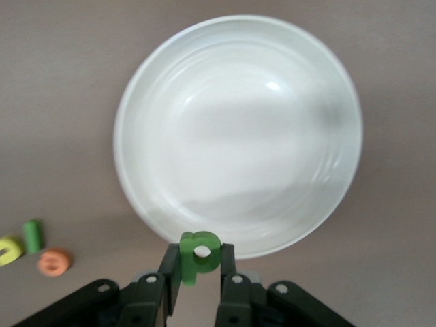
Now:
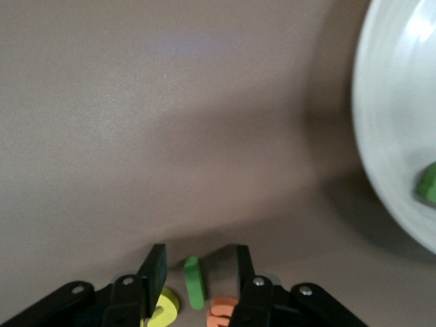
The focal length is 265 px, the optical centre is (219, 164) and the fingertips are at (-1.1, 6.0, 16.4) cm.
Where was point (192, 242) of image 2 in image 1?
[29, 210]
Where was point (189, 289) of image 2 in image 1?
[26, 239]
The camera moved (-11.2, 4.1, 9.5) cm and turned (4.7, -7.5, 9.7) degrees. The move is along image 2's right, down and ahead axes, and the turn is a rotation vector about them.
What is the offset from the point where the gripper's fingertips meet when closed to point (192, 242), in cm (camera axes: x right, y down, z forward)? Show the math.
Same point in image 1: (29, 210)
Lens distortion: small
Without the rotation = (29, 210) rotated by (-4.7, 7.5, -9.7) degrees = (85, 255)
Shift in x = 85 − 192 = -107 px
Pixels from centre = 85 − 219 = -134 px
Depth = (focal length × move right − pixels from centre × move ahead) ÷ shift = (265 × (-11.2) − (-134) × 9.5) ÷ (-107) = (-2968 − (-1273)) ÷ (-107) = -1695 ÷ (-107) = 15.8 cm
Right of the camera = (x − centre x) × depth ÷ focal length = (192 − 219) × 15.8 ÷ 265 = -1.6 cm
Down from the camera = (y − centre y) × depth ÷ focal length = (242 − 164) × 15.8 ÷ 265 = 4.7 cm
From the fingertips = (right, down, depth) − fingertips = (-1.6, 4.7, 15.8) − (-1.1, 6.0, 16.4) = (-0.5, -1.3, -0.6) cm
If I closed now, would that point be between the fingertips? maybe
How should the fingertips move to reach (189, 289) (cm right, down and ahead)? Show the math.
Same point in image 1: (26, 239)
Lens distortion: small
Without the rotation = (26, 239) rotated by (-4.7, 7.5, -9.7) degrees = (86, 284)
Shift in x = 86 − 189 = -103 px
Pixels from centre = 86 − 219 = -133 px
Depth = (focal length × move right − pixels from centre × move ahead) ÷ shift = (265 × (-11.2) − (-133) × 9.5) ÷ (-103) = (-2968 − (-1263.5)) ÷ (-103) = -1704.5 ÷ (-103) = 16.5 cm
Right of the camera = (x − centre x) × depth ÷ focal length = (189 − 219) × 16.5 ÷ 265 = -1.9 cm
Down from the camera = (y − centre y) × depth ÷ focal length = (289 − 164) × 16.5 ÷ 265 = 7.8 cm
From the fingertips = (right, down, depth) − fingertips = (-1.9, 7.8, 16.5) − (-1.1, 6.0, 16.4) = (-0.8, 1.8, 0.1) cm
If I closed now, would that point be between the fingertips? no
